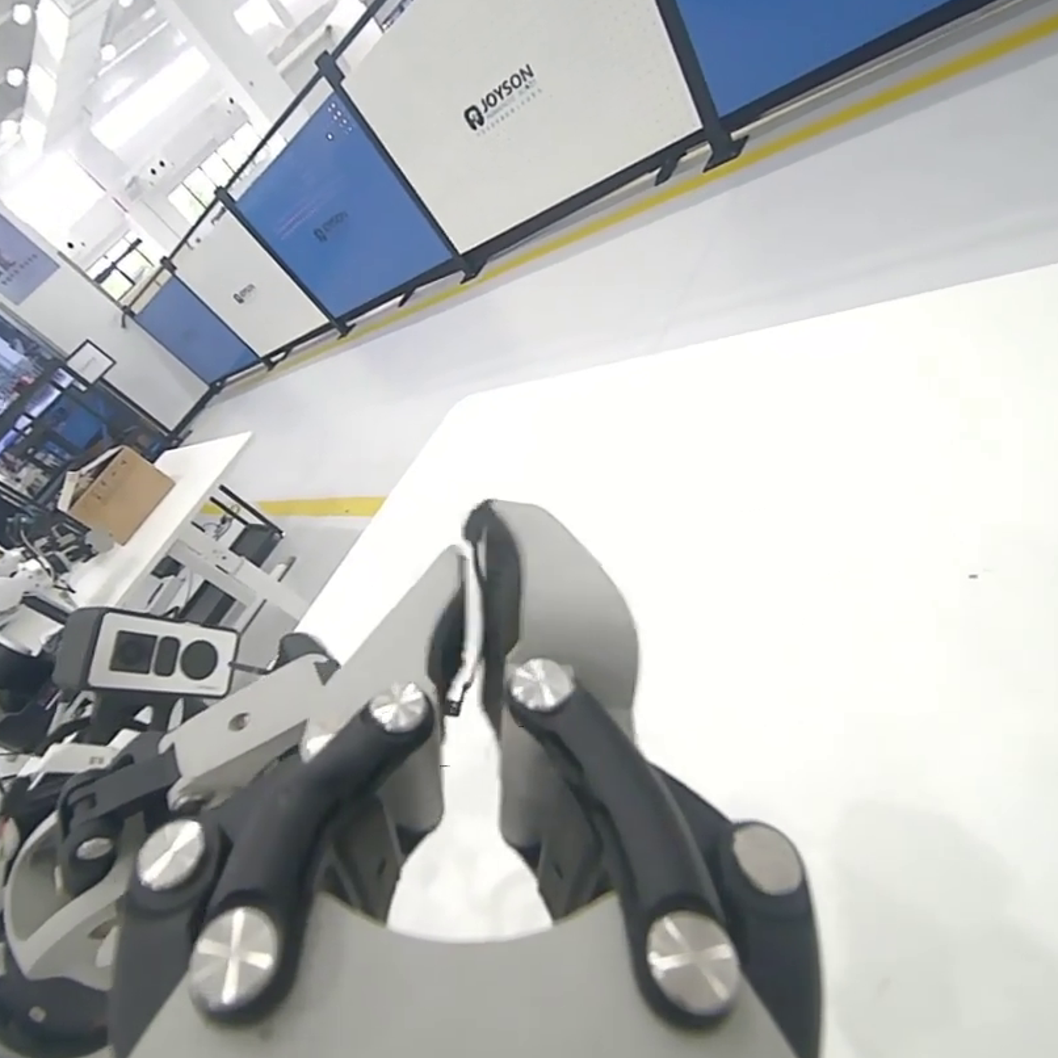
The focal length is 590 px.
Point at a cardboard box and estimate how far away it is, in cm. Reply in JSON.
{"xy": [117, 487], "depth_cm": 154.5}
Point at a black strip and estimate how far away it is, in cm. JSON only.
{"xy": [723, 146], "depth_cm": 218.0}
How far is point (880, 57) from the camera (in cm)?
184.2
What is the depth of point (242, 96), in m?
4.11
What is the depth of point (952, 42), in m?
1.74
